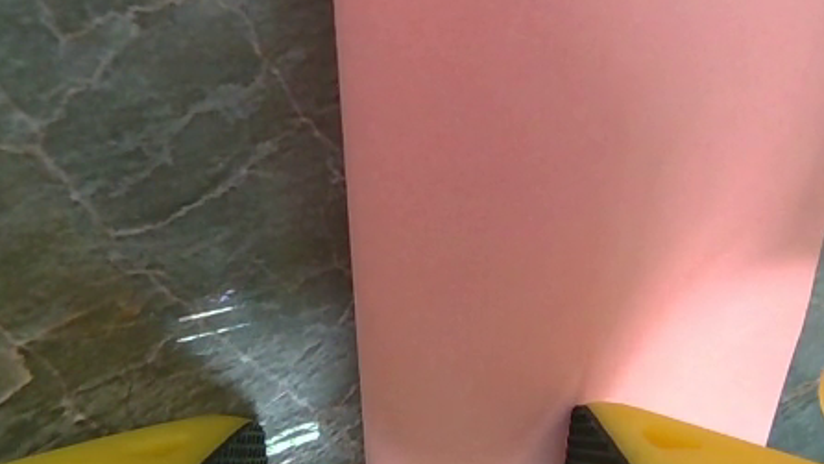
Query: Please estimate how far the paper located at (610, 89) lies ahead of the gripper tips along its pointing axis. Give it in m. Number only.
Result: 0.012
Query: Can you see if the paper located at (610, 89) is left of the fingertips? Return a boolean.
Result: false
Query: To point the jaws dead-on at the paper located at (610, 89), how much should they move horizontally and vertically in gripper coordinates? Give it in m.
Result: 0.024 to the right / 0.043 up
